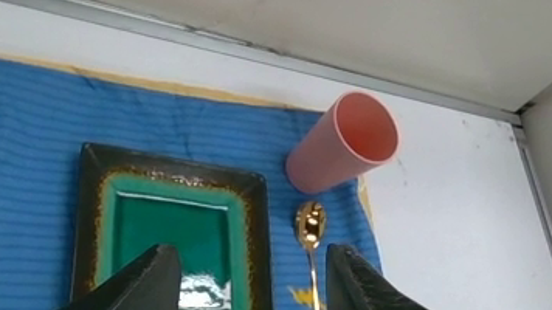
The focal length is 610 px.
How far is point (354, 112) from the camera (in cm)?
68.2
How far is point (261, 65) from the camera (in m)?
0.801
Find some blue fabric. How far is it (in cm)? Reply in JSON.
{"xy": [5, 258], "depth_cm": 54.3}
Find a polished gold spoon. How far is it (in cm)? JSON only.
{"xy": [310, 217], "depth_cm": 70.9}
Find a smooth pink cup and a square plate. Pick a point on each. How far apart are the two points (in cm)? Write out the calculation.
Smooth pink cup: pixel (321, 160), depth ~ 67.0 cm
Square plate: pixel (141, 199), depth ~ 62.2 cm
Offset across the image ~ 19.3 cm
Depth offset = 67.0 - 62.2 = 4.8 cm
Distance = sqrt(offset across the image**2 + depth offset**2) = sqrt(19.3**2 + 4.8**2) = 19.9 cm
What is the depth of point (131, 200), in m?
0.615
